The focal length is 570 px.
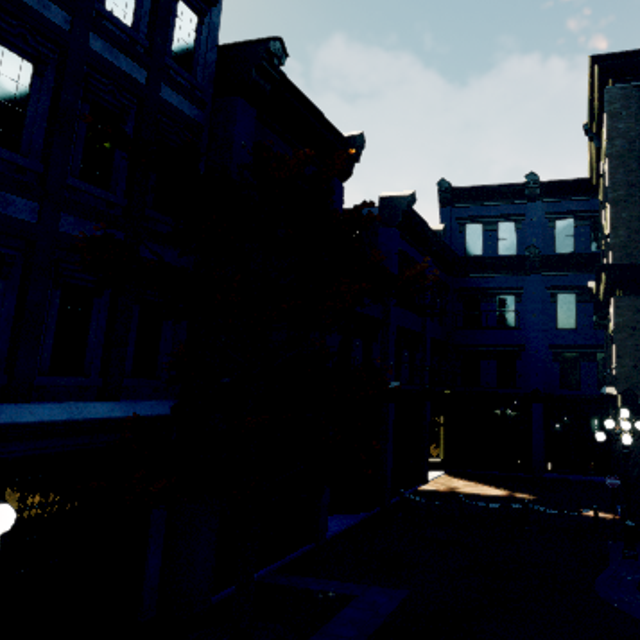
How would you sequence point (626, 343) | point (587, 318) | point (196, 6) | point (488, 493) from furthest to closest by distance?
point (587, 318) → point (488, 493) → point (626, 343) → point (196, 6)

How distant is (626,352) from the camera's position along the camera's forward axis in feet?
52.5

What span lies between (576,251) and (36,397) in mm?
25728

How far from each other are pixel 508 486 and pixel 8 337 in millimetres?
22181

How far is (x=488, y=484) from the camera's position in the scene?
25.9m

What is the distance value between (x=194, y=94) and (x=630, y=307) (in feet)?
43.6

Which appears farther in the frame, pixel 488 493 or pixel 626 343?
pixel 488 493

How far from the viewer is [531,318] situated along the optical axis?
28.1m

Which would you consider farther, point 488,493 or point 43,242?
point 488,493

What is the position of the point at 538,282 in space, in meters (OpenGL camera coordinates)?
(11.42, 1.99, -28.15)

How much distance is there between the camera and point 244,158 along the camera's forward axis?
12388 millimetres

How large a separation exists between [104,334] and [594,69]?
1697 centimetres

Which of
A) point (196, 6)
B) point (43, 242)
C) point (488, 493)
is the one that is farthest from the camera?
point (488, 493)

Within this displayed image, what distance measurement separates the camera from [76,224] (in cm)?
945

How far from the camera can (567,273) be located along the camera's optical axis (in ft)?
90.6

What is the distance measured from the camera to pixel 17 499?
8946mm

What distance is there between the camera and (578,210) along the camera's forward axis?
27618 mm

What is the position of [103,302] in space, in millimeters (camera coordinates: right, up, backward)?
(-3418, 365, -10143)

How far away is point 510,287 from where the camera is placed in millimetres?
28811

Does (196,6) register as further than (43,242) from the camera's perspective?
Yes

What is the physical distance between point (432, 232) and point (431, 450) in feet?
35.8

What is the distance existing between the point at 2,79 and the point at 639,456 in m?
17.0

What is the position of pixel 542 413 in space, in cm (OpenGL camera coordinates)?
(1111, -454, -2739)
